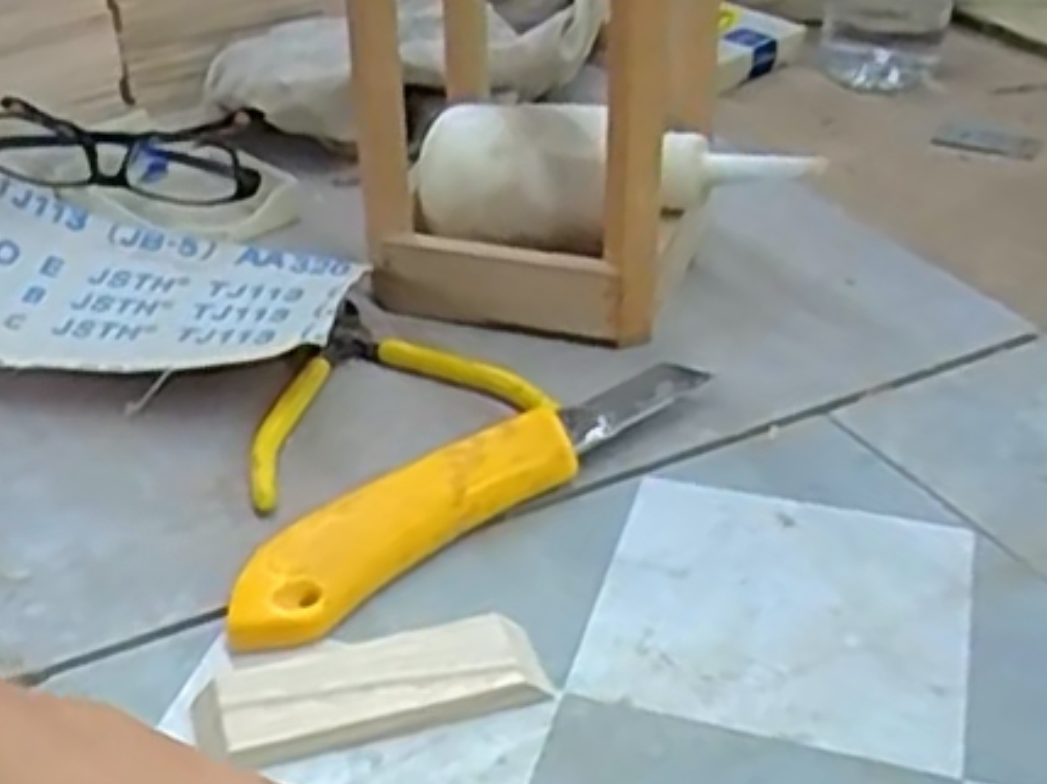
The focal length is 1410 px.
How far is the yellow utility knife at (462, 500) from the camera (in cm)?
46.3
